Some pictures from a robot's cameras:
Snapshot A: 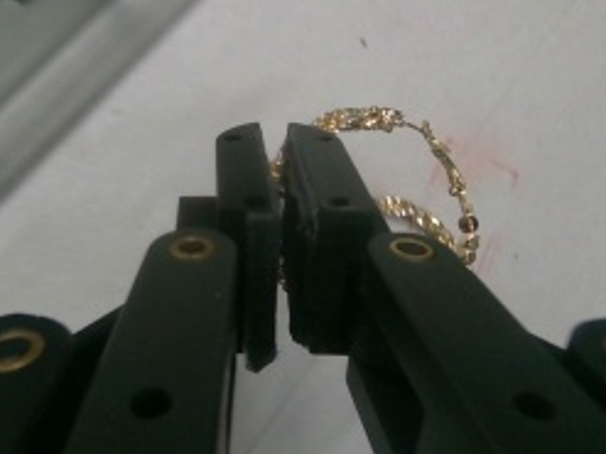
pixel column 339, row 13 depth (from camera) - 6.5 inches
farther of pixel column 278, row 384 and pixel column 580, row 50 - pixel column 580, row 50
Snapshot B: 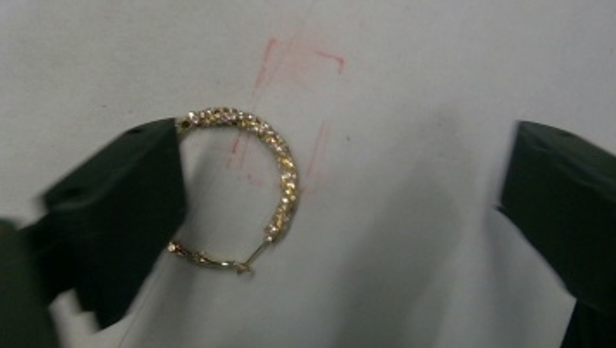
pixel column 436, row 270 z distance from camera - 4.1 inches
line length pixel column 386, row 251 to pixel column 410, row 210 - 0.5 inches
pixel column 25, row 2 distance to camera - 4.5 inches
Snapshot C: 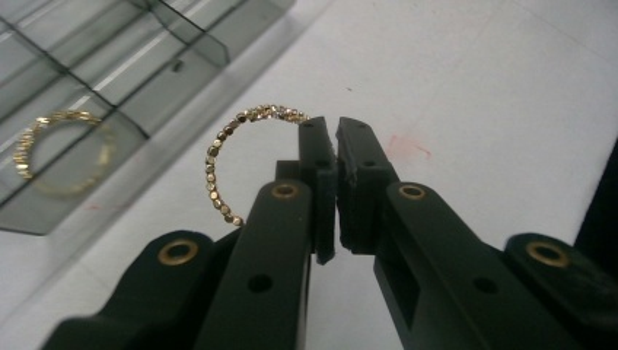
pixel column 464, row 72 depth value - 8.0 inches
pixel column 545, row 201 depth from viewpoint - 7.1 inches
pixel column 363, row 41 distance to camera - 8.0 inches
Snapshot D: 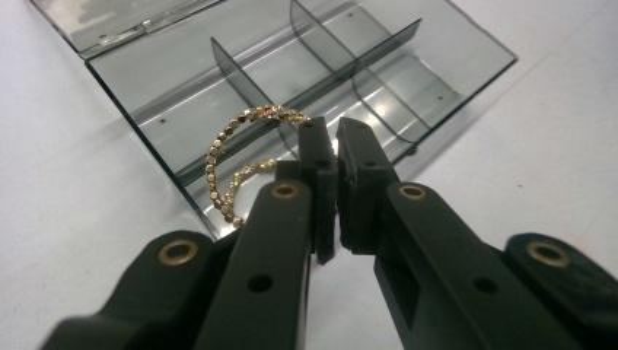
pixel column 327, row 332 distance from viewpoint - 5.9 inches
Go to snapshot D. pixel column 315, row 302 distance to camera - 6.0 inches
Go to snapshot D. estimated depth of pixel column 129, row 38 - 5.7 inches
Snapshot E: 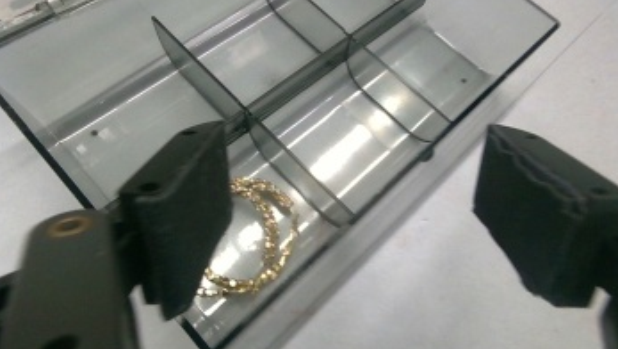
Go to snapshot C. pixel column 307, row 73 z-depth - 7.5 inches
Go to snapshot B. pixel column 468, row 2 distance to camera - 4.7 inches
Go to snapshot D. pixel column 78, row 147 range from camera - 6.6 inches
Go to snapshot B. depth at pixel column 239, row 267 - 4.0 inches
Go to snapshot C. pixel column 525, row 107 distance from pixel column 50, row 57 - 10.6 inches
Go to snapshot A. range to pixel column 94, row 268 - 5.2 inches
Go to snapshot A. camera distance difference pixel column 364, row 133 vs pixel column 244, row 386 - 0.9 inches
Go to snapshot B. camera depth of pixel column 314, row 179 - 4.2 inches
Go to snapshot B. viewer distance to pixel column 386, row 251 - 4.1 inches
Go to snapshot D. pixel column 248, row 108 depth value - 7.5 inches
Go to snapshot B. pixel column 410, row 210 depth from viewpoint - 4.2 inches
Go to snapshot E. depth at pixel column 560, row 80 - 8.0 inches
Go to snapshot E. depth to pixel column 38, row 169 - 6.3 inches
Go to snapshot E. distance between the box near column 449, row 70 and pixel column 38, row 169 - 7.6 inches
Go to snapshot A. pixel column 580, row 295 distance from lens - 6.3 inches
